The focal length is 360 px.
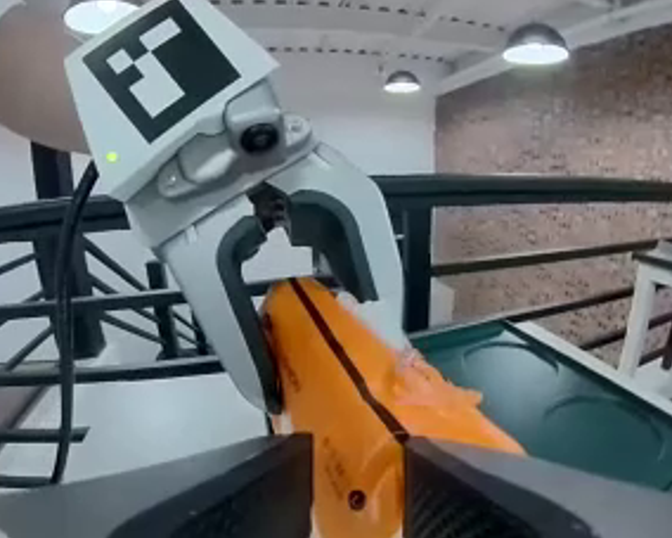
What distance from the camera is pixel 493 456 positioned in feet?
0.284

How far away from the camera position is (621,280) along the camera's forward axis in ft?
9.735

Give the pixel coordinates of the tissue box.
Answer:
(344,437)

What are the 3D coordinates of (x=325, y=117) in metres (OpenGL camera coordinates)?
(-0.178, 2.370, -5.333)

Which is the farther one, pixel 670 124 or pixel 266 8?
pixel 266 8

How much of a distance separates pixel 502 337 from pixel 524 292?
4350mm

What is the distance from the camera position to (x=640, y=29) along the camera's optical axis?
7.970ft

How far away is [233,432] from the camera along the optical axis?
29.7 centimetres

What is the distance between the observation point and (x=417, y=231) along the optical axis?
81.9 cm

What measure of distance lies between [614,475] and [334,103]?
19.075ft

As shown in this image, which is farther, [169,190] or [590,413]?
[590,413]

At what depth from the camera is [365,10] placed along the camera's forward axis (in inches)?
146.42

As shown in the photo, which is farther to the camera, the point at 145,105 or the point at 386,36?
the point at 386,36

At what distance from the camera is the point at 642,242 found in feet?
3.516

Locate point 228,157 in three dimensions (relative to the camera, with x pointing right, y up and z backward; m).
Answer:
(-0.050, 0.051, -0.158)

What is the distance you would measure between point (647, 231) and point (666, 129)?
980mm

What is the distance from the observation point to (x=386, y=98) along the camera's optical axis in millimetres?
5432

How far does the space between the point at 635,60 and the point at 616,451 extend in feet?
13.990
